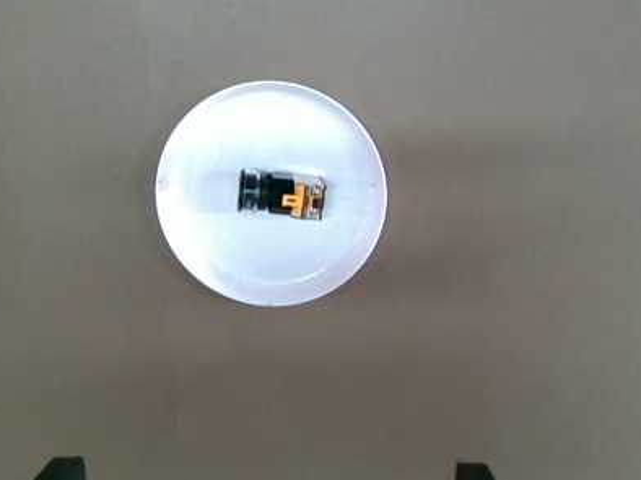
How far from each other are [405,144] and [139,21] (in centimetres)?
22.9

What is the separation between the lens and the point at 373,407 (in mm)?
584

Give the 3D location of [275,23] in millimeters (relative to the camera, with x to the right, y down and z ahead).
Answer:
(-34, -166, 486)

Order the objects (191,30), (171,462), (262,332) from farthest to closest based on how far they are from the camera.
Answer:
1. (171,462)
2. (262,332)
3. (191,30)

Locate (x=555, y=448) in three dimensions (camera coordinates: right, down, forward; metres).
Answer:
(0.225, 0.200, 0.599)

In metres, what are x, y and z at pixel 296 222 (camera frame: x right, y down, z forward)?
(-0.020, -0.015, 0.529)

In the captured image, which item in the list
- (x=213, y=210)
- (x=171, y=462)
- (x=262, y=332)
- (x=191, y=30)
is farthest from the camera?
(x=171, y=462)

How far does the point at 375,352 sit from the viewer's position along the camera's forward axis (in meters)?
0.568

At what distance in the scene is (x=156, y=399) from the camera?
1.905 feet

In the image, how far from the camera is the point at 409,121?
1.668ft

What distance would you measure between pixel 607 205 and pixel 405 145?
17.9 centimetres

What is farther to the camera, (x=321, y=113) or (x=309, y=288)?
(x=309, y=288)

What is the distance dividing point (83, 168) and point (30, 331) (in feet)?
0.528

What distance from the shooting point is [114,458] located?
599mm

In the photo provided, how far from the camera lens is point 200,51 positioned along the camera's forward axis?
49.2 centimetres

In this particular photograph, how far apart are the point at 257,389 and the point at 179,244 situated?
15.6 cm

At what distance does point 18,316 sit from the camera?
21.88 inches

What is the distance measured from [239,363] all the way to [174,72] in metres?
0.259

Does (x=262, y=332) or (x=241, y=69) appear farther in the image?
(x=262, y=332)

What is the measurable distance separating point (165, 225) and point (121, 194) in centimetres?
4.8

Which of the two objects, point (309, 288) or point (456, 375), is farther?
point (456, 375)

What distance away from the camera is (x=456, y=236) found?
1.761 feet

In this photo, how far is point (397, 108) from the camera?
0.505m
